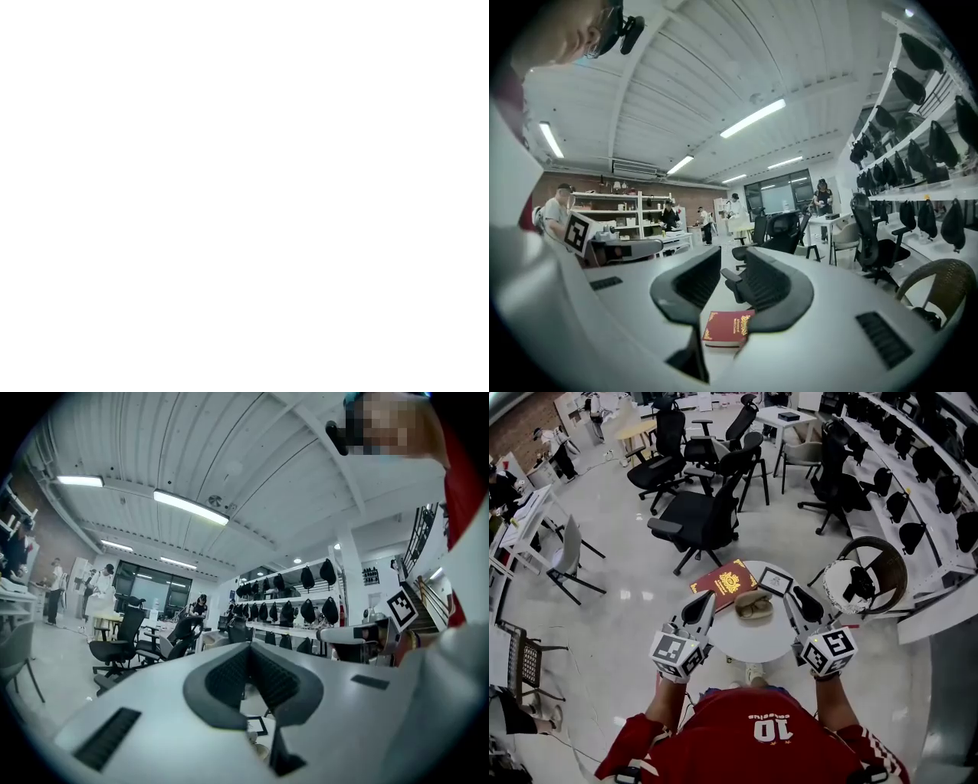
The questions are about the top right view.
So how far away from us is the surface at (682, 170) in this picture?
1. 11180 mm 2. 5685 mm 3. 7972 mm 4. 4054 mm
4
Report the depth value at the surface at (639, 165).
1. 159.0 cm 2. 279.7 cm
2
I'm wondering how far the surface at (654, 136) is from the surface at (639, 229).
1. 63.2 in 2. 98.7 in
2
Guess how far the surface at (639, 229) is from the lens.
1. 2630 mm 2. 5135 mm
1
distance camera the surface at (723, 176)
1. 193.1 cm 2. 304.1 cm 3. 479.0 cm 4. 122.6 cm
3
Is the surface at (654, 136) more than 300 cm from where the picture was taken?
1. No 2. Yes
1
